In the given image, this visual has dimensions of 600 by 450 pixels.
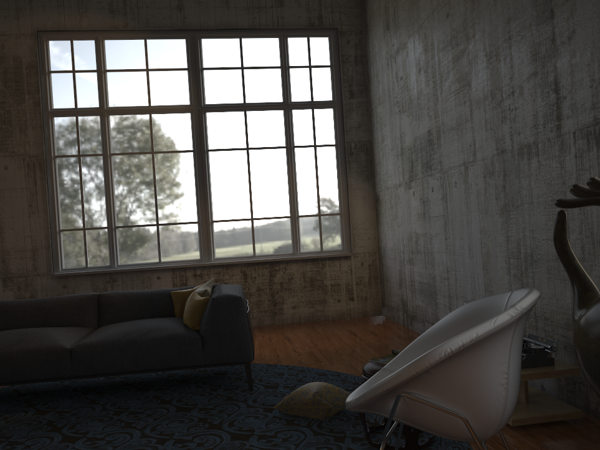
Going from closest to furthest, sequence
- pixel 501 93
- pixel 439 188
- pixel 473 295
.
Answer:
pixel 501 93
pixel 473 295
pixel 439 188

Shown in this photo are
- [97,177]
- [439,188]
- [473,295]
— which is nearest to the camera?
[473,295]

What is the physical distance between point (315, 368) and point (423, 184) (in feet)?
8.04

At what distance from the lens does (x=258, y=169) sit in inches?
322

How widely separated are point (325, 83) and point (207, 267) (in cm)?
325

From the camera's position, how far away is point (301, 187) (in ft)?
27.1

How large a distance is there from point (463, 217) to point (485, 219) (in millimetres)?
429

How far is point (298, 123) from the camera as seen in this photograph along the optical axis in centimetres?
827

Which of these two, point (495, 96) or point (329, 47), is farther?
point (329, 47)

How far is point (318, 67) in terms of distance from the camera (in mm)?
8324

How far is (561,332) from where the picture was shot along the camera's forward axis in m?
3.83

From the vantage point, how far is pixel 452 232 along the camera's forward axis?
5.58m

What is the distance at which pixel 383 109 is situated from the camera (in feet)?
25.1

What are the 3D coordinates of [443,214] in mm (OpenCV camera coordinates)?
(1503, -107, 5791)

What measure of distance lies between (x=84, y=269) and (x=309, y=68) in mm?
4376

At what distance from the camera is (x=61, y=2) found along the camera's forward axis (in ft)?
25.5

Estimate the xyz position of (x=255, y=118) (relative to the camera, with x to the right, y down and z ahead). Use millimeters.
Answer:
(-652, -1564, 8185)

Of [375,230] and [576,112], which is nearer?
[576,112]

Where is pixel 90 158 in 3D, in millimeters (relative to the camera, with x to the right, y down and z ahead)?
(-2961, -937, 7853)

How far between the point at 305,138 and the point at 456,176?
3312mm

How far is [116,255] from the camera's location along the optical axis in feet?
25.7

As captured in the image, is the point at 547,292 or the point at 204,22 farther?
the point at 204,22

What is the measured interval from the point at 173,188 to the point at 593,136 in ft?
19.2
